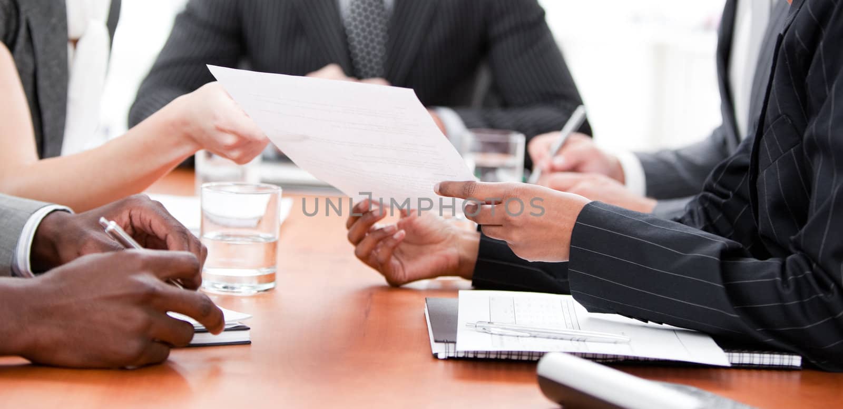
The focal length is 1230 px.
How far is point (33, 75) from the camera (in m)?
1.429
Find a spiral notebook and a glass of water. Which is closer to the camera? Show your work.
Spiral notebook: pixel (448, 346), depth ≈ 94.0 cm
Glass of water: pixel (240, 237), depth ≈ 110.4 cm
Depths: 94.0 < 110.4
Answer: spiral notebook
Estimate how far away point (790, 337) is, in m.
0.954
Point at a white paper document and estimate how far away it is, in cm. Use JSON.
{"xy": [576, 320], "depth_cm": 100.1}
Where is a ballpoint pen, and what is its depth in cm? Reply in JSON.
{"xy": [545, 332], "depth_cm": 94.9}
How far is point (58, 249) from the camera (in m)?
1.028
